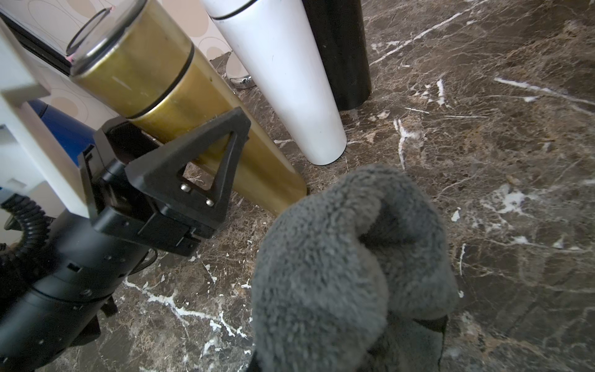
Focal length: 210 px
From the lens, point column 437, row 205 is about 21.9 cm away.
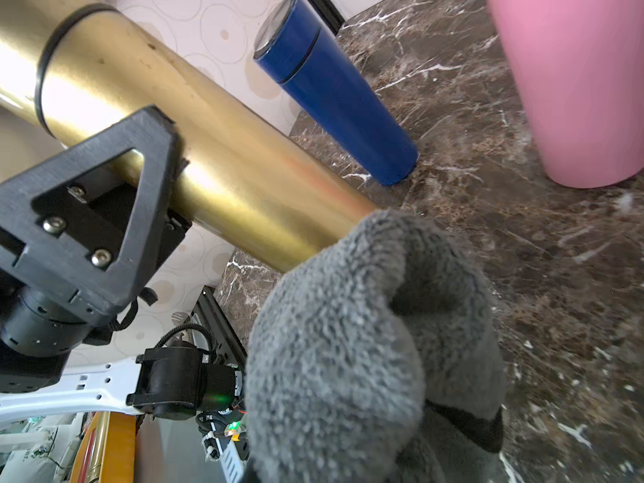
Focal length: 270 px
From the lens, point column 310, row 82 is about 25.4 cm away.
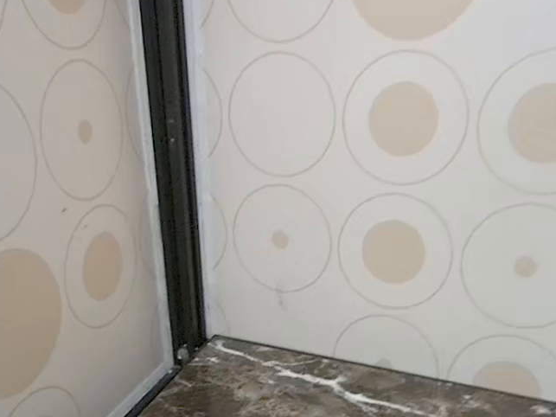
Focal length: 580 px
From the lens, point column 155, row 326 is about 59.5 cm away.
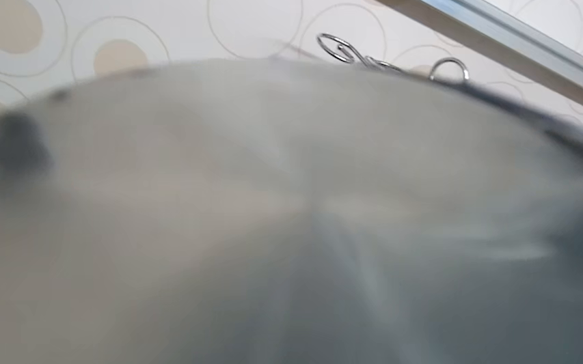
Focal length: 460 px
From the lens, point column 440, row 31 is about 52.7 cm away.
